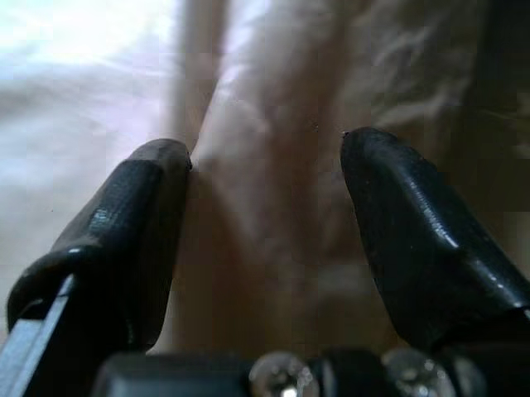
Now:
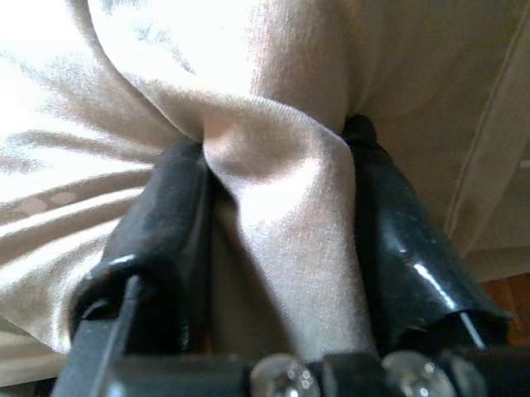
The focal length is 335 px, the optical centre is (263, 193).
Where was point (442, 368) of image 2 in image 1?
on the gripper
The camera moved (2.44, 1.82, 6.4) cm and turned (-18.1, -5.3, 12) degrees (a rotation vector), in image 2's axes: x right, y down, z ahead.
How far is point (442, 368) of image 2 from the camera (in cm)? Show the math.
Match in image 1: it moves with the camera, so can't triangulate
Depth by eye ≈ 5.5 cm
